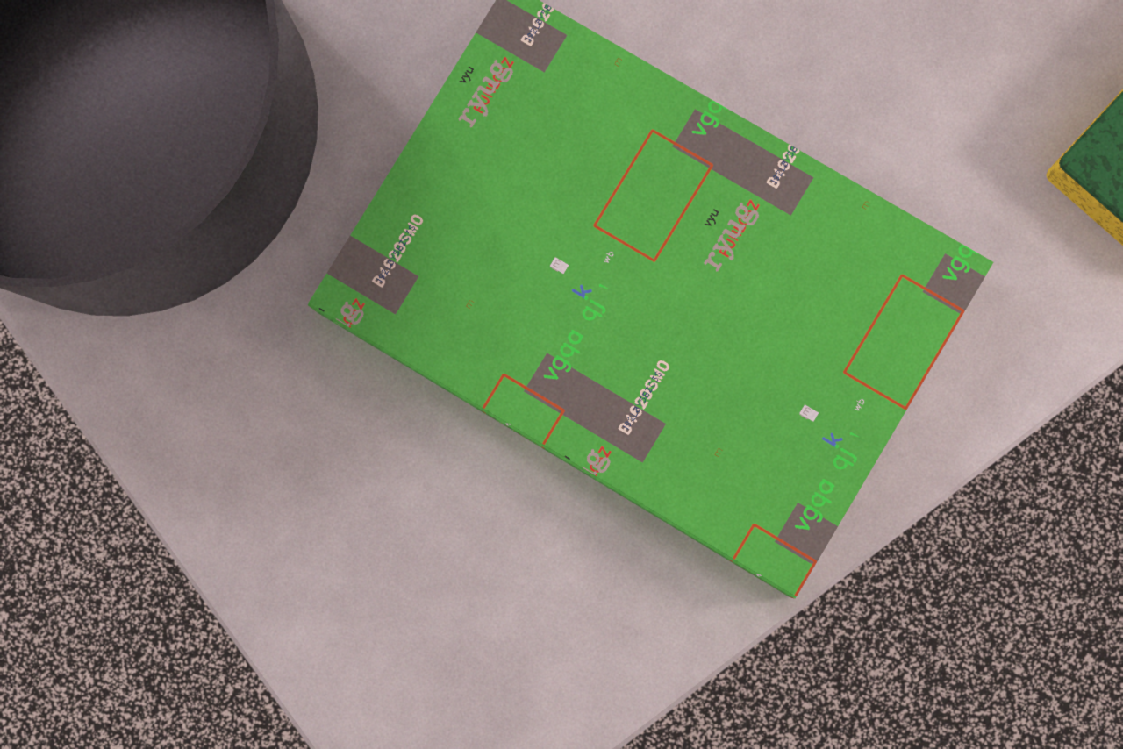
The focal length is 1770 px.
Let me know the depth of the spot at pixel [622, 510]. No need to be exact. Answer: 0.71 m
How far does the book near [651, 288] lie from the point of view of this shot? No need to be exact. Answer: 0.69 m
how far the spot at pixel [476, 108] from the book near [651, 288]
No need to be exact. Answer: 0.10 m
distance camera the spot at pixel [439, 61]
No need to be exact. Answer: 0.73 m
Please compute the straight-line distance between the spot at pixel [622, 510] and the spot at pixel [125, 283]. No need to be exact. Answer: 0.21 m
What's the range from the camera to the spot at pixel [88, 73]? No need to be exact. Answer: 0.73 m
Work out how far the spot at pixel [888, 136] is from the spot at pixel [439, 61]. No need to be exact. Answer: 0.19 m
